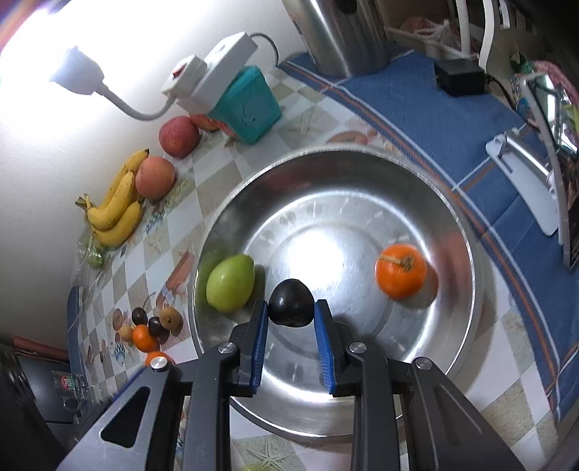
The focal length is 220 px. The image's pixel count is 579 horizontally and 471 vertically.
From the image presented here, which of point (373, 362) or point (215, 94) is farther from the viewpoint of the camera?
point (215, 94)

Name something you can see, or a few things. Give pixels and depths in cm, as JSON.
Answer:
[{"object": "green fruit", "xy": [230, 287], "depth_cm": 17.6}, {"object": "steel bowl", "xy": [467, 232], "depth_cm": 11.1}, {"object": "dark plum", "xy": [290, 303], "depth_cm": 12.1}, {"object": "orange", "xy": [400, 271], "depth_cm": 12.7}]

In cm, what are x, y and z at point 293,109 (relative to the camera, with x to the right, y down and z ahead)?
(0.7, -19.2, 26.3)

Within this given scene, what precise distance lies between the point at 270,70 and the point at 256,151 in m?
0.243

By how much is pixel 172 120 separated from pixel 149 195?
13.9cm

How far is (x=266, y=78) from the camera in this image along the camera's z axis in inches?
12.95

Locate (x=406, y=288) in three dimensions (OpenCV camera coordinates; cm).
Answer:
(7.6, 2.5, 12.7)

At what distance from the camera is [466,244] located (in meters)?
0.110

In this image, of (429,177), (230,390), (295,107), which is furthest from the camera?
(295,107)

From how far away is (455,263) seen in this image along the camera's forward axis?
4.79 inches

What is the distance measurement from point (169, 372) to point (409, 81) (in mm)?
368

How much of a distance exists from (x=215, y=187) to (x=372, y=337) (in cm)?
24.7

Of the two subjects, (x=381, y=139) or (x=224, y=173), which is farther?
(x=224, y=173)

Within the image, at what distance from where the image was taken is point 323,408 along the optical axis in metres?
0.136

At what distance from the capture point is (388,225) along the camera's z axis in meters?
0.168

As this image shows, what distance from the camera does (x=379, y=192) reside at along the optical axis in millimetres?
174

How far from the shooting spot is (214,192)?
0.266 meters

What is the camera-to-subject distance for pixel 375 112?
0.208 m
